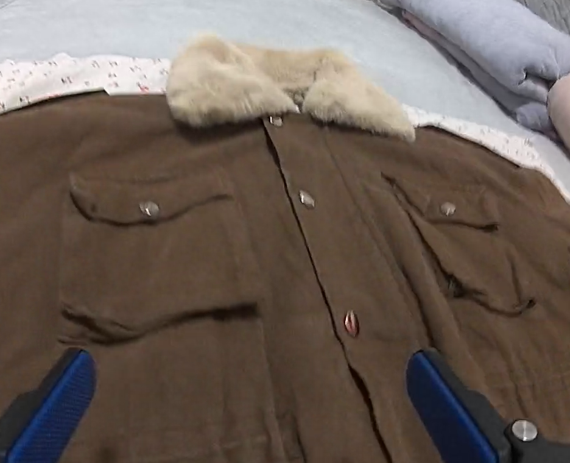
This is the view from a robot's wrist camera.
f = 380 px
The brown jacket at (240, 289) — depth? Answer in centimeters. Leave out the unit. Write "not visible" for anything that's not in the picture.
21.2

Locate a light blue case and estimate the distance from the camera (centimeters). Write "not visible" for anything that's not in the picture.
not visible

